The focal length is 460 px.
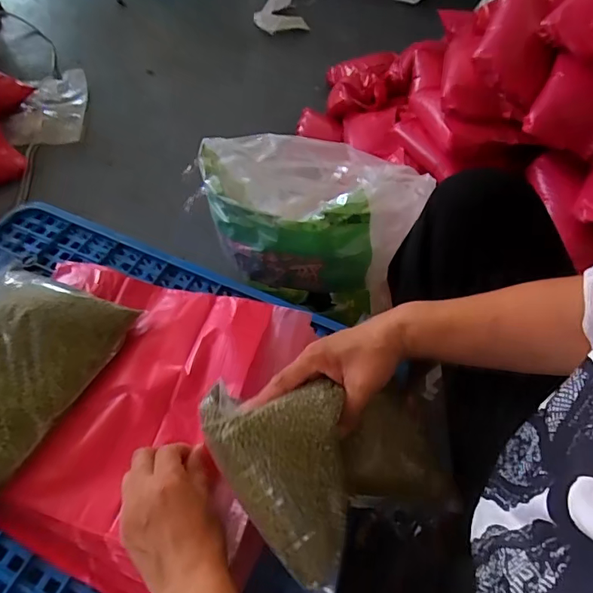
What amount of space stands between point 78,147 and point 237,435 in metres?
1.03

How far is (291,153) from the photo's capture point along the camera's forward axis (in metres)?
0.73

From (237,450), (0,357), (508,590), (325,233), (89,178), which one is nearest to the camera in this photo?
(508,590)

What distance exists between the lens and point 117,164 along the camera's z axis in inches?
46.45

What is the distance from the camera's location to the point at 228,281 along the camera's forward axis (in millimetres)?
589

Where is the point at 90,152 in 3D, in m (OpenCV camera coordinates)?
(-0.507, -0.358, 1.151)

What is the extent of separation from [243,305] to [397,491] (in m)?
0.24

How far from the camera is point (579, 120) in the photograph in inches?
28.22

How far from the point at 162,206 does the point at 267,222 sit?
722 mm

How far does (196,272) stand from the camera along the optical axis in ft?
1.97

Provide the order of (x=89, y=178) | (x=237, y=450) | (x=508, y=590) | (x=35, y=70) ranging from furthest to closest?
(x=35, y=70) → (x=89, y=178) → (x=237, y=450) → (x=508, y=590)

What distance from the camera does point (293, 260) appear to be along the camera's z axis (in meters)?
0.64

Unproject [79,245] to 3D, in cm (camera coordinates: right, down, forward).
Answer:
(-28.8, -7.0, 63.1)

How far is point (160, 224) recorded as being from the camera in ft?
4.05

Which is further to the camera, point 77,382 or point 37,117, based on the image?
point 37,117

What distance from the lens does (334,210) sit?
585mm

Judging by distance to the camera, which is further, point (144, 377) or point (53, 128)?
point (53, 128)

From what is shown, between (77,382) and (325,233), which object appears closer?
(77,382)

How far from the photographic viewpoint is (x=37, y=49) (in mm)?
1381

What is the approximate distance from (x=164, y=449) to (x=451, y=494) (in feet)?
0.85

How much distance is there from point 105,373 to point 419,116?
751 mm

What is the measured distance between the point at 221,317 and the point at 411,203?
11.66 inches

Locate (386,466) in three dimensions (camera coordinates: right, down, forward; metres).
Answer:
(0.082, 0.152, 0.422)
